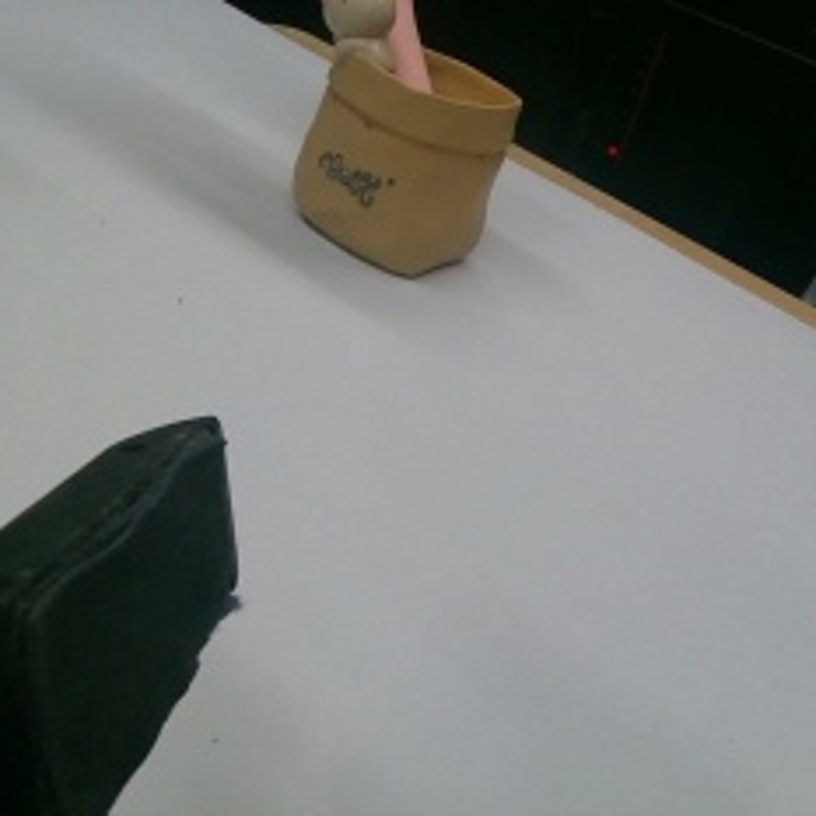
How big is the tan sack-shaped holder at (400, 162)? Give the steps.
Actual span ≈ 7.6 cm
Edge pixels: (313, 125), (487, 189)
Apparent span = √((487 - 313)² + (189 - 125)²) = 185 px
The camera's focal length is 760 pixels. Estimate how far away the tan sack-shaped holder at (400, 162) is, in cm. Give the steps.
Depth = focal length × actual span / apparent span = 760 × 7.6 / 185 = 31.2 cm
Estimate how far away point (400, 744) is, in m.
0.157
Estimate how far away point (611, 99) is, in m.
1.803
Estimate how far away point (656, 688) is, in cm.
19.0
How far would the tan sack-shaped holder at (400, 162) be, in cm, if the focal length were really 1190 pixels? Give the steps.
Depth = focal length × actual span / apparent span = 1190 × 7.6 / 185 = 48.9 cm
